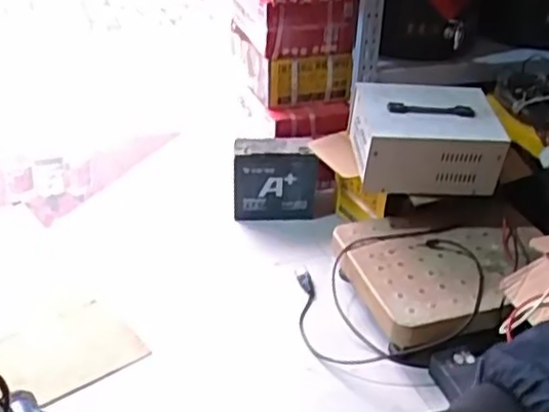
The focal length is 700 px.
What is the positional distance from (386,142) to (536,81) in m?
0.515

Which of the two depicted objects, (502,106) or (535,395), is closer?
(535,395)

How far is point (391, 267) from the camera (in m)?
1.264

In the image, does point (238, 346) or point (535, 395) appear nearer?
point (535, 395)

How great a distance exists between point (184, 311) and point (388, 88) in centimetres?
57.2

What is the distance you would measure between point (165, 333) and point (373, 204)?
48.3 centimetres

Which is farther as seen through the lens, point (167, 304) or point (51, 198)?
point (51, 198)

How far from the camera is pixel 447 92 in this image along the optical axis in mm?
1367

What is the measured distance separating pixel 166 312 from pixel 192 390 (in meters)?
0.180

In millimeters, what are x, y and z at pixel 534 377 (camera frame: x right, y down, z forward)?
(117, 77, 314)

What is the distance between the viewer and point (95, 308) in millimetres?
1285

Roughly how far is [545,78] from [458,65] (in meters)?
0.199

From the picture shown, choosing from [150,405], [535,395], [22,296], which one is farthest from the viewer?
[22,296]

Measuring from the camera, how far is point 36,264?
1.328 m

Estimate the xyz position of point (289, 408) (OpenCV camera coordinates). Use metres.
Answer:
(0.025, 0.319, 1.130)

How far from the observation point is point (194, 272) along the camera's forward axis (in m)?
1.397

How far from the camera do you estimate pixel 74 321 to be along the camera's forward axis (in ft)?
4.075

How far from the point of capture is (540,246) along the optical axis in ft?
3.757

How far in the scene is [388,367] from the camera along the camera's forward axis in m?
1.169

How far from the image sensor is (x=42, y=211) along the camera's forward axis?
1.512 meters

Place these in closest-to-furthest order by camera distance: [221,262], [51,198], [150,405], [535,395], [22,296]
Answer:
[535,395] < [150,405] < [22,296] < [221,262] < [51,198]

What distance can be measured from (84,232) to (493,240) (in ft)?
2.688

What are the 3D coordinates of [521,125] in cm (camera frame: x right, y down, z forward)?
(51.6, -16.6, 143.3)
